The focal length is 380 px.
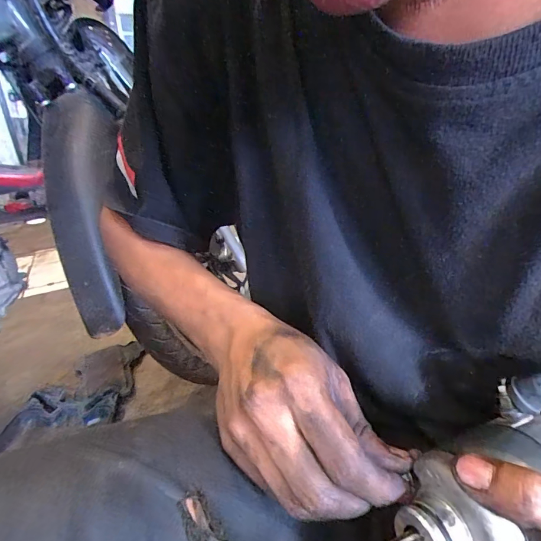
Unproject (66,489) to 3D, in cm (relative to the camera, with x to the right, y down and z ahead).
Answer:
(-8.7, 9.3, 16.2)

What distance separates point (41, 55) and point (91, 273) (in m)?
0.317

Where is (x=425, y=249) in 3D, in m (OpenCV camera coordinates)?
(0.080, -0.011, 0.199)

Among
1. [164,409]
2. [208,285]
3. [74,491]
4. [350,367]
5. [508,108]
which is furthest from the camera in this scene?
[164,409]

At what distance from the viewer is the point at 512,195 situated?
0.511ft

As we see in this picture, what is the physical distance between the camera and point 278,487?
19.1cm

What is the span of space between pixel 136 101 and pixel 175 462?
0.792 ft

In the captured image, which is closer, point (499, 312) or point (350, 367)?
point (499, 312)

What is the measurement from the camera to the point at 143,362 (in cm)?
94.9

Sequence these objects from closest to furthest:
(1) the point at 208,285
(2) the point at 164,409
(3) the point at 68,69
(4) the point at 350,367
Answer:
1. (4) the point at 350,367
2. (1) the point at 208,285
3. (3) the point at 68,69
4. (2) the point at 164,409

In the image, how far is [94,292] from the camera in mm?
543

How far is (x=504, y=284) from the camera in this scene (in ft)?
0.602

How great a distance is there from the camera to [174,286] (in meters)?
0.307

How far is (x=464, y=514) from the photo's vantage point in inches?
6.63

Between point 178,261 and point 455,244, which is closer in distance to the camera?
point 455,244

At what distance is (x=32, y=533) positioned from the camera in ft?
0.470

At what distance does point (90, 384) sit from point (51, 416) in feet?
0.325

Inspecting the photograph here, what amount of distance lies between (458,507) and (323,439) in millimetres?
65

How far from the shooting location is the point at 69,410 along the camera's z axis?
0.805 m

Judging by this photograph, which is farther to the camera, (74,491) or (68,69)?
(68,69)

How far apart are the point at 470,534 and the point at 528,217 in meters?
0.139

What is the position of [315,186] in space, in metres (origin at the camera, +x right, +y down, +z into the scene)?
(0.025, -0.047, 0.213)

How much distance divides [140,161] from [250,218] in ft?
0.375
